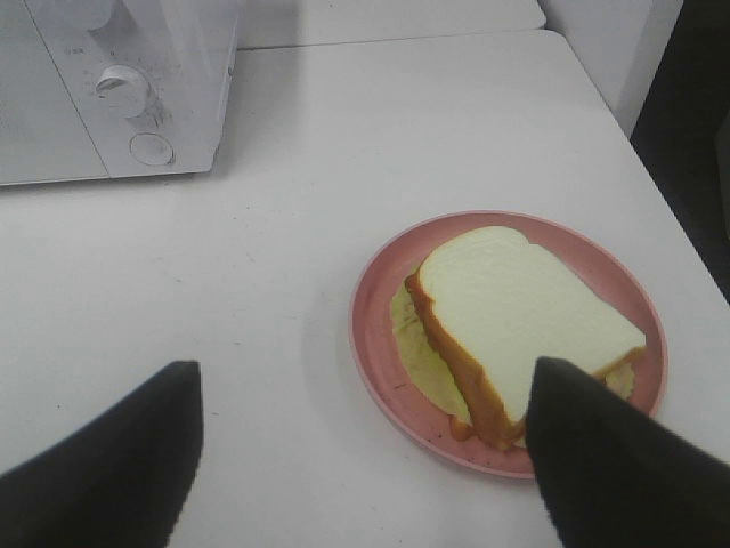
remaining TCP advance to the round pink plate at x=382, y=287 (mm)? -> 286 millimeters
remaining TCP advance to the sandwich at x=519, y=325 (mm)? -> 212 millimeters
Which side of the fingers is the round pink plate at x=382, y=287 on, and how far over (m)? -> 0.019 meters right
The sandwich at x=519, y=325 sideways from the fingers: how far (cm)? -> 10.1 centimeters right
